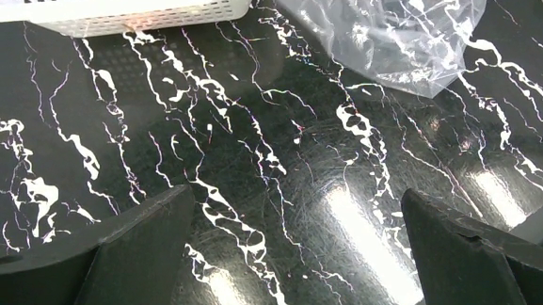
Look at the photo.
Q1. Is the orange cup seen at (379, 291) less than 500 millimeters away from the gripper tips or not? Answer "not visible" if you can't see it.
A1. not visible

Q2. How far to the side of the end effector does the basket seen at (140, 8) lie? Use a full sentence. Answer "not visible" if you can't see it.
A2. Relative to the jaws, the side-to-side position of the basket seen at (140, 8) is 129 millimeters left.

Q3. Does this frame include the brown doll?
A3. No

